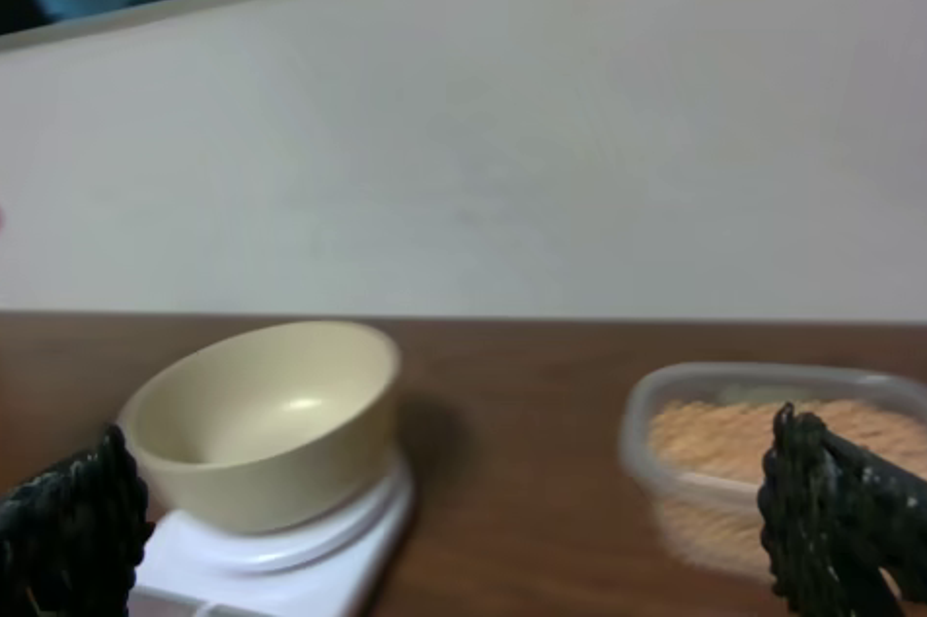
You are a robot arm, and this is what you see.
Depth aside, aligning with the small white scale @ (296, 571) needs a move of 3.2 in left and 9.1 in down.
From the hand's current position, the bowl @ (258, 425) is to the left.
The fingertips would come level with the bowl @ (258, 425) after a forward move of 11.7 in.
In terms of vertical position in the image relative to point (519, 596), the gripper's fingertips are further up.
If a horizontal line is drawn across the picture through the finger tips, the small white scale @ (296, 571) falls below it.
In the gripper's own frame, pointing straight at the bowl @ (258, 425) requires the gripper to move down.
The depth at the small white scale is 13.8 in.
